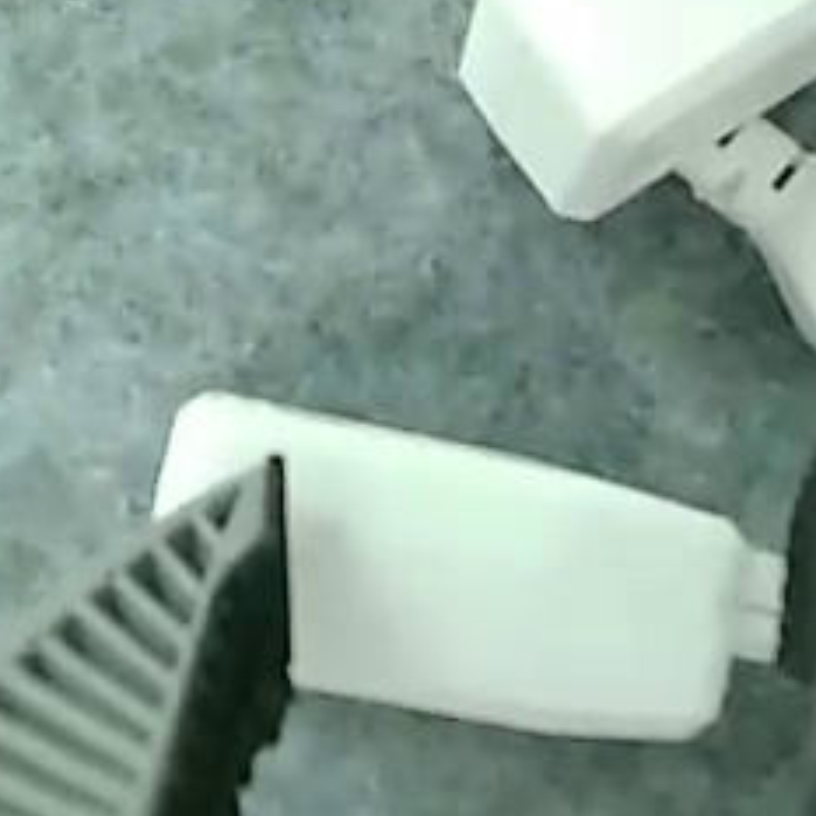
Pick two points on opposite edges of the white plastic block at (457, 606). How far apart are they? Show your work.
True span ≈ 2.2 cm
Edges: (435, 712), (492, 448)
Span in pixels = √((492 - 435)² + (712 - 448)²) = 270 px
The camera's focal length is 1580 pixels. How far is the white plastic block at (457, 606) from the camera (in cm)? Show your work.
Depth = focal length × true span / span in pixels = 1580 × 2.2 / 270 = 12.9 cm
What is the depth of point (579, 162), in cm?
14.1
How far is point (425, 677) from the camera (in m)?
0.129
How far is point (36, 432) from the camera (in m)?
0.153
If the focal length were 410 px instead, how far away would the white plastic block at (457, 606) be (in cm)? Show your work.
Depth = focal length × true span / span in pixels = 410 × 2.2 / 270 = 3.3 cm
